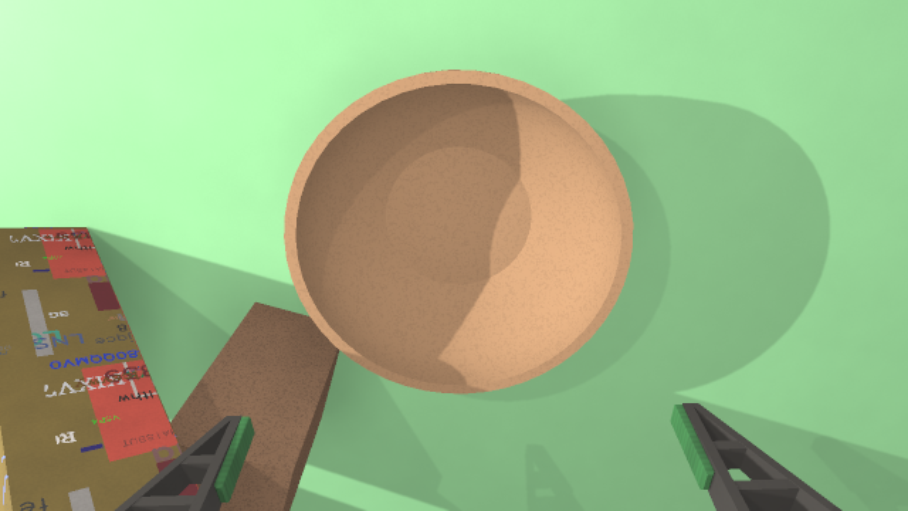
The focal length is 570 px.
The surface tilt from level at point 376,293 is 40 degrees.
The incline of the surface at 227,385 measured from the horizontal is 90 degrees.
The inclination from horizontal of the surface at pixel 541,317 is 50 degrees.
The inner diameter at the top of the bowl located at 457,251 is 5.4 inches.
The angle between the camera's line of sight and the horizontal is 66 degrees.
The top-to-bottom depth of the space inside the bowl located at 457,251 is 1.6 inches.
